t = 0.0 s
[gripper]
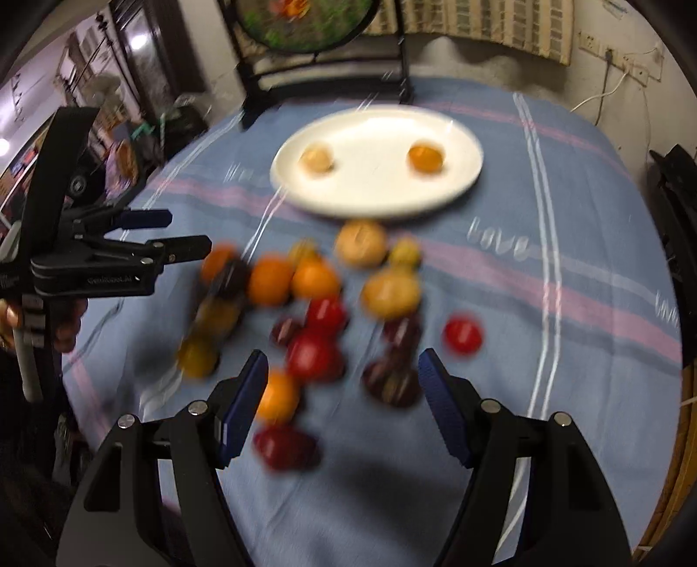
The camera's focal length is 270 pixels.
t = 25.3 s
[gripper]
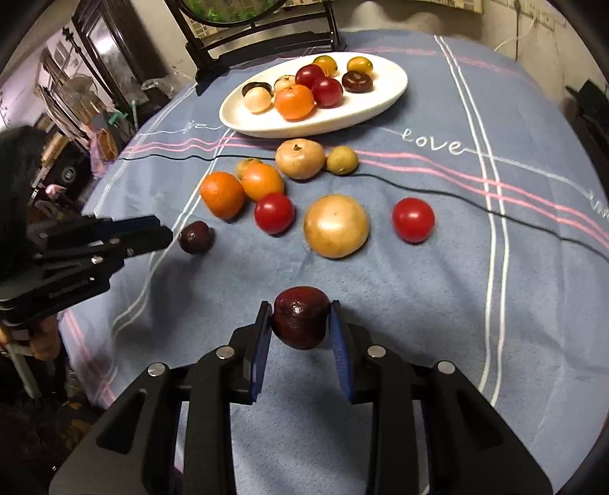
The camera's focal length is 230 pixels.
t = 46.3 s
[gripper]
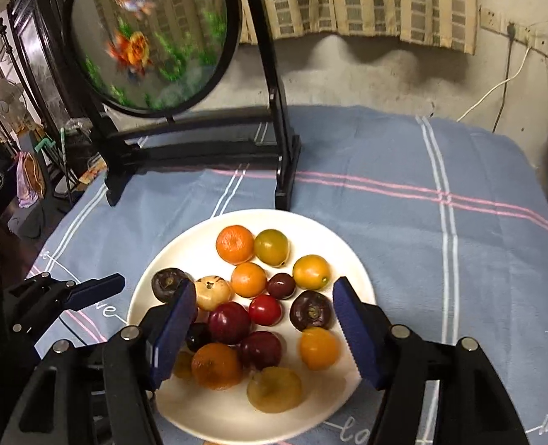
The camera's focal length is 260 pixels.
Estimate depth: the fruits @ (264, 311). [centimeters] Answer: It's 22.6 cm away.
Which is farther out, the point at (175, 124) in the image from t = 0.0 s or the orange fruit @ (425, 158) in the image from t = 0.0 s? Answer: It would be the point at (175, 124) in the image from t = 0.0 s.
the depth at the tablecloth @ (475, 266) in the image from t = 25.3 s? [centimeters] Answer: About 13.2 cm from the camera.
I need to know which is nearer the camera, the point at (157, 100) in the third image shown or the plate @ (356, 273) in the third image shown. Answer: The plate @ (356, 273) in the third image shown is closer.
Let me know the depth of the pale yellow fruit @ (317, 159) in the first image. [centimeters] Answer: 29.4 cm or so.
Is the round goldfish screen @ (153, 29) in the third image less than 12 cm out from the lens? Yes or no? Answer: no
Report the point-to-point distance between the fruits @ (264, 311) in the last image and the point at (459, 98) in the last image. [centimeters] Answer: Roughly 98.2 cm in a straight line.
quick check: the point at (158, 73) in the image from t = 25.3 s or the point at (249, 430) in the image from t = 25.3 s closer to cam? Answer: Closer: the point at (249, 430) in the image from t = 25.3 s
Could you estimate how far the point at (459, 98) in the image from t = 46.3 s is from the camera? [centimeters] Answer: Around 66.8 cm.
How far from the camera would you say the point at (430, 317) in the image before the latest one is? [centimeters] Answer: Somewhere near 12.9 cm.
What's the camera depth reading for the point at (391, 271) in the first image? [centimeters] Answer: Roughly 19.3 cm from the viewpoint.
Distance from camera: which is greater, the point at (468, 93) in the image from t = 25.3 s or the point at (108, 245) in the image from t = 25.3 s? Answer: The point at (468, 93) in the image from t = 25.3 s sits farther back.
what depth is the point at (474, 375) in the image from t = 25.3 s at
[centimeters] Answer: I'd say 10.0 cm.
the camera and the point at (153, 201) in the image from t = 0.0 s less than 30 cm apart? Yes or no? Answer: no
